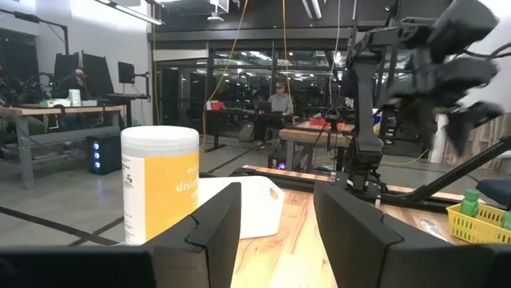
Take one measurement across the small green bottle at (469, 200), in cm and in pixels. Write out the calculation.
Real size ≈ 5.4 cm
Endpoints: (468, 215), (471, 190)
Size in the image = √((471 - 468)² + (215 - 190)²) = 25 px
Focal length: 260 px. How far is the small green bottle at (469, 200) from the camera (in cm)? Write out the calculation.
Depth = focal length · real size / size in the image = 260 · 5.4 / 25 = 56.2 cm
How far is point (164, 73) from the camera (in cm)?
531.9
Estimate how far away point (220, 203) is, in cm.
8.1
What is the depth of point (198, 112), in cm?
524.0
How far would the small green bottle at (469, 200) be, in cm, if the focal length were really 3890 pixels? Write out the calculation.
Depth = focal length · real size / size in the image = 3890 · 5.4 / 25 = 840.2 cm
